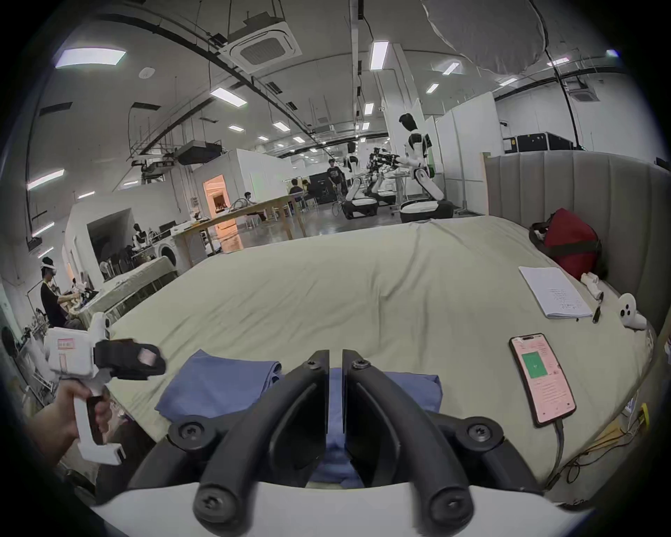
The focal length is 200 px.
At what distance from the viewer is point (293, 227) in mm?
4927

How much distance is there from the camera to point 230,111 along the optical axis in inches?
216.54

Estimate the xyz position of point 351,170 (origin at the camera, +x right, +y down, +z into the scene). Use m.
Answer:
(0.306, -1.866, 3.477)

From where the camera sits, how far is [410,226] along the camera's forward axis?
980mm

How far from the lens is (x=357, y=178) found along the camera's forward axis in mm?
3525

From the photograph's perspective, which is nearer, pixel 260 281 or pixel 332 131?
pixel 260 281

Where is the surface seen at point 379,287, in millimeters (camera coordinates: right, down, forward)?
(110, 46, 484)

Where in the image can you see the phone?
[543, 377]

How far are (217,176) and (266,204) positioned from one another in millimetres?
6403

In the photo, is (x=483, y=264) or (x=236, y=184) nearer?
(x=483, y=264)

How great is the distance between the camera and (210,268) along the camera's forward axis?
1.052 m

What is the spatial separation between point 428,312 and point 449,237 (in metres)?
0.506

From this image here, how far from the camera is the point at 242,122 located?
255.33 inches

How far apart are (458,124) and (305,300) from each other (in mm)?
3483

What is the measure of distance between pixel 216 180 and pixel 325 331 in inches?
324.96

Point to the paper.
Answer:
(553, 297)

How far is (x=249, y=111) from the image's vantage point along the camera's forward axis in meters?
5.891

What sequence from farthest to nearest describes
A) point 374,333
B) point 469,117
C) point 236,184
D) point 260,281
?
point 236,184 → point 469,117 → point 260,281 → point 374,333

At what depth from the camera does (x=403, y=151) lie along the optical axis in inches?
188.88

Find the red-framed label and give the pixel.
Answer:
[66,343]
